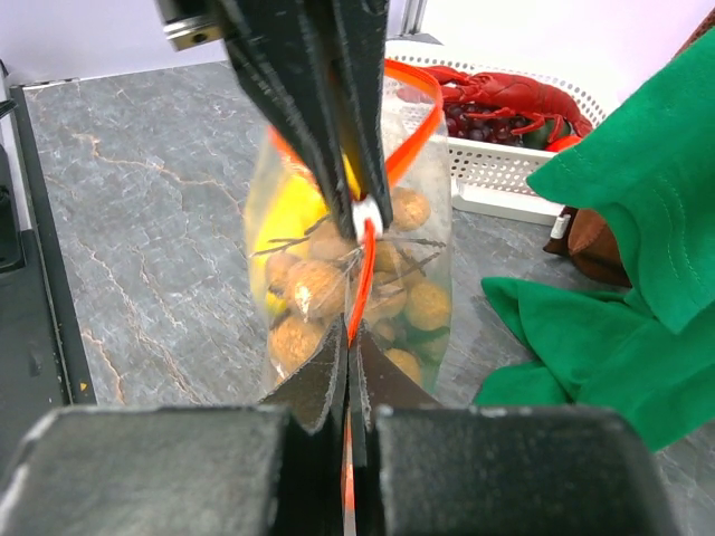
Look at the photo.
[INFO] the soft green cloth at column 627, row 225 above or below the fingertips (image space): above
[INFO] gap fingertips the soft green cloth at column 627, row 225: 6 in
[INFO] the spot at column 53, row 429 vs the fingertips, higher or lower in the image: lower
